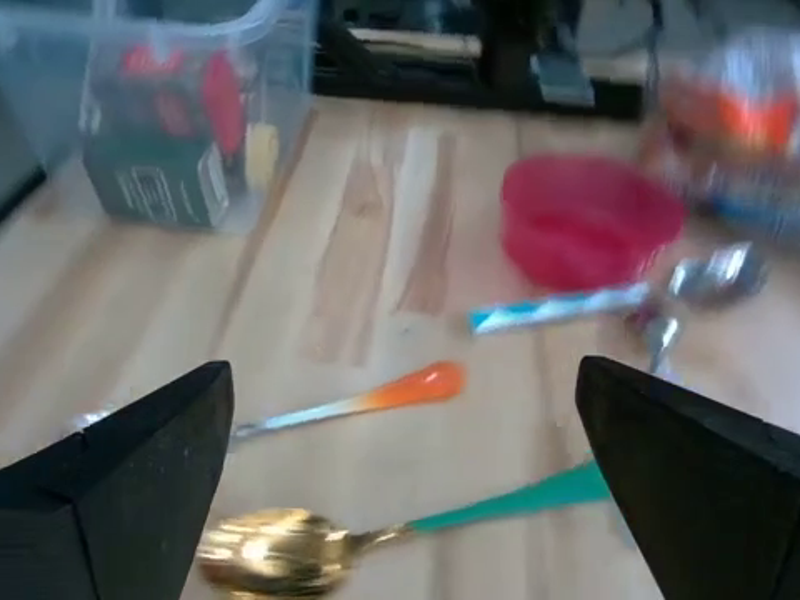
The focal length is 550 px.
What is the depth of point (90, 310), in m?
0.34
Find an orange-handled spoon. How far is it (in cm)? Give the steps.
Location: (434, 384)
Opposite edges: (265, 418), (464, 376)
Size in pixels = sqrt((464 - 265)^2 + (418 - 376)^2) = 203 px
Real size ≈ 11.1 cm
Depth = focal length * real size / size in pixels = 550 * 11.1 / 203 = 30.1 cm
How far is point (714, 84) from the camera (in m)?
0.34
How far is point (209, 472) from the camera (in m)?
0.09
